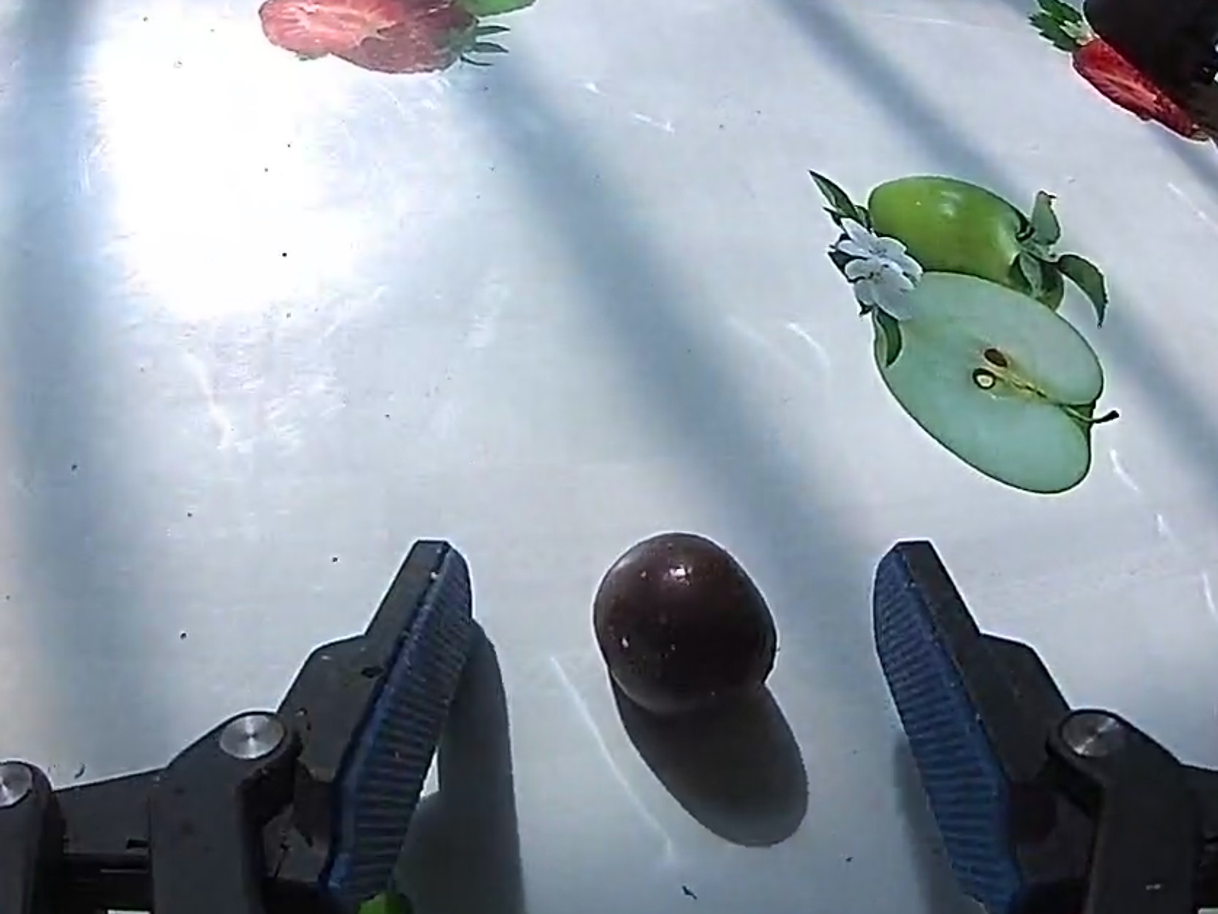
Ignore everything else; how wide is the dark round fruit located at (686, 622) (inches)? 0.9 inches
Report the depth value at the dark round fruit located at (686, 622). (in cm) Maybe 10.8 centimeters.
